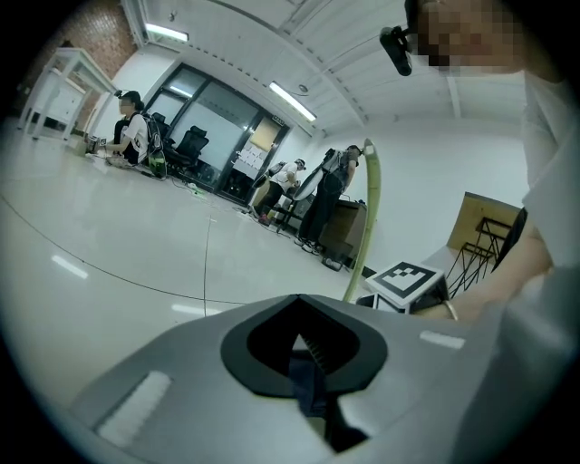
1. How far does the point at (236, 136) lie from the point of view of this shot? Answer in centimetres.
285.7
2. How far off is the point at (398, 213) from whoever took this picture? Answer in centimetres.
146.7
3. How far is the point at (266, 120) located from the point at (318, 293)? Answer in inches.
162.5
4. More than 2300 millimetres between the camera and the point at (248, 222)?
no
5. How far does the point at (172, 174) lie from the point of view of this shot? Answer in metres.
2.133
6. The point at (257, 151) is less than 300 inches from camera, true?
yes
